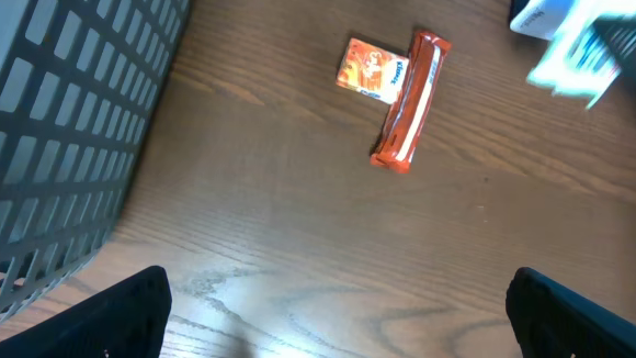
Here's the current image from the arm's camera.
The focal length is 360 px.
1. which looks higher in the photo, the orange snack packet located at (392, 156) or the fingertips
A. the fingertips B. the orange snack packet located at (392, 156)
B
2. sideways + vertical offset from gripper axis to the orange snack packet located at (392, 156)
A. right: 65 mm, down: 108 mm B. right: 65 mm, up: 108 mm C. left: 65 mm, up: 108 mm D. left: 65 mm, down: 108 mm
A
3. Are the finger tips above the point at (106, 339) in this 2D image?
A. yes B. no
A
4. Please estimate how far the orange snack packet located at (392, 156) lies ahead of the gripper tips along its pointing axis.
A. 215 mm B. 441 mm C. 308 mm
C
